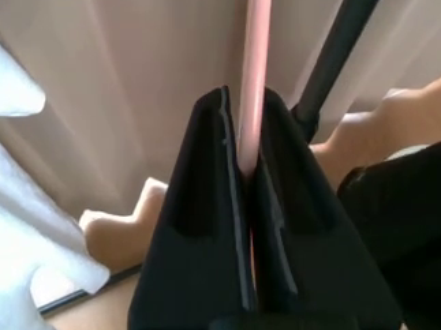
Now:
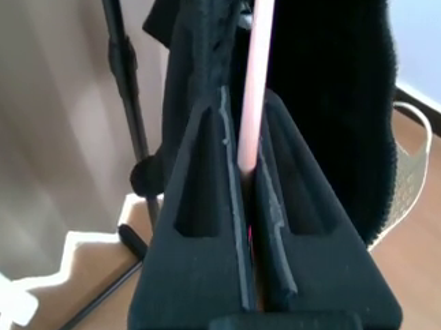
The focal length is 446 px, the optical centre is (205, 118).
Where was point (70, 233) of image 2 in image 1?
[149, 180]
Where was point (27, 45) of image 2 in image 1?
[174, 28]
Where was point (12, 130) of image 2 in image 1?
[127, 93]
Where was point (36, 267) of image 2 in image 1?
[111, 209]
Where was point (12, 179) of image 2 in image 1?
[114, 139]
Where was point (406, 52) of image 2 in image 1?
out of view
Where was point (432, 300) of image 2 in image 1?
out of view
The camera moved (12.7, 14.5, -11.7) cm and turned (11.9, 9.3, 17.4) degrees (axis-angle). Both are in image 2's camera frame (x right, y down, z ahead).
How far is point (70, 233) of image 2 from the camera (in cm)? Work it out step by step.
In image 1: (149, 180)
Lens distortion: small
Without the rotation = (149, 180) rotated by (-11.9, -9.3, -17.4) degrees = (107, 308)
Parallax in y = 308 - 233 = 75 px
Pixels from centre = 308 - 118 = 190 px
Depth = (focal length * move down - pixels from centre * move ahead) / parallax = (446 * 14.5 - 190 * (-11.7)) / 75 = (6467 - (-2223)) / 75 = 8690 / 75 = 115.9 cm
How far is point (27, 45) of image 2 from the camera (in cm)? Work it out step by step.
In image 1: (174, 28)
Lens distortion: small
Without the rotation = (174, 28) rotated by (-11.9, -9.3, -17.4) degrees = (90, 144)
Parallax in y = 144 - 45 = 99 px
Pixels from centre = 144 - 118 = 26 px
Depth = (focal length * move down - pixels from centre * move ahead) / parallax = (446 * 14.5 - 26 * (-11.7)) / 99 = (6467 - (-304.2)) / 99 = 6771.2 / 99 = 68.4 cm
